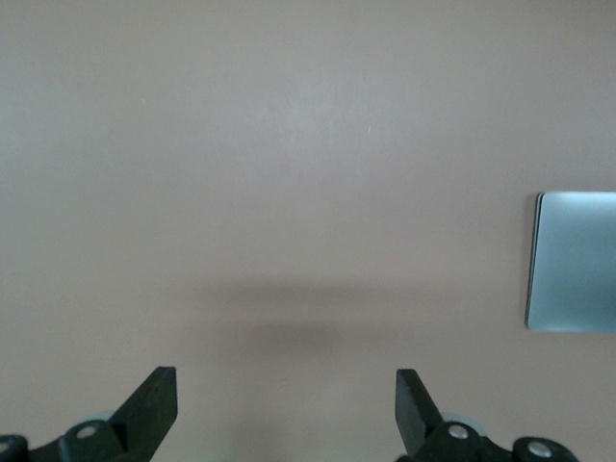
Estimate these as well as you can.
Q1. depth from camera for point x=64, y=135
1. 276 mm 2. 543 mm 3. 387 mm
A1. 2

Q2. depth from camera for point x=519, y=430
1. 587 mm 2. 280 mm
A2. 1

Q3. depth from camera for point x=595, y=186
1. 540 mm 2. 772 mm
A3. 1

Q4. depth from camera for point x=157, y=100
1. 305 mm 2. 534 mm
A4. 2

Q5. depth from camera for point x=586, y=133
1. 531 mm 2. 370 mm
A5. 1

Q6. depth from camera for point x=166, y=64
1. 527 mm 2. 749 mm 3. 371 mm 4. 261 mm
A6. 1

